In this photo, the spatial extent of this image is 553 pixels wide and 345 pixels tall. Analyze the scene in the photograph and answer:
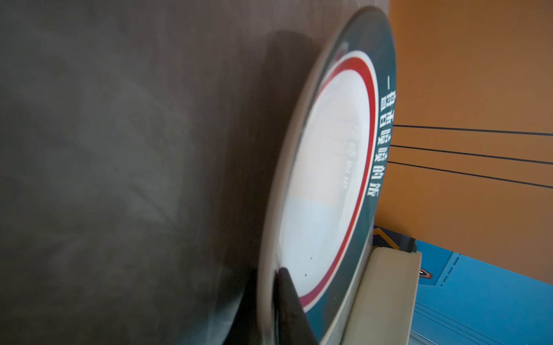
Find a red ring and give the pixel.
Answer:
(326, 167)

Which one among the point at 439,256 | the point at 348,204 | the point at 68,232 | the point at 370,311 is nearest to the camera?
the point at 68,232

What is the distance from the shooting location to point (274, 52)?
0.259ft

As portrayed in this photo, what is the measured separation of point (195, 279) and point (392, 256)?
47.8 cm

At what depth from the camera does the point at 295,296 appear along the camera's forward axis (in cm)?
7.3

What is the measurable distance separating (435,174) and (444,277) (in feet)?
1.016

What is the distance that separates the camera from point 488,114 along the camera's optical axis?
241 mm

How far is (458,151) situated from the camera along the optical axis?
284mm

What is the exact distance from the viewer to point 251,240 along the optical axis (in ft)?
0.294

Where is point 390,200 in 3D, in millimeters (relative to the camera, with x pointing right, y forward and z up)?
(257, 410, -61)

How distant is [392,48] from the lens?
128mm

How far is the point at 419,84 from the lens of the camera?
26.0 cm

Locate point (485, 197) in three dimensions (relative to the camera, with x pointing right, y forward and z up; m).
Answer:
(0.339, 0.303, -0.041)

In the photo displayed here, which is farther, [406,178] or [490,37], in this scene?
[406,178]

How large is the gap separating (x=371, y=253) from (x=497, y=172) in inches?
10.30

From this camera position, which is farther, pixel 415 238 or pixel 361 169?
pixel 415 238

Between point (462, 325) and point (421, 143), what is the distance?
59.7 cm

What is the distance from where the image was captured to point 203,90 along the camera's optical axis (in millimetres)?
58
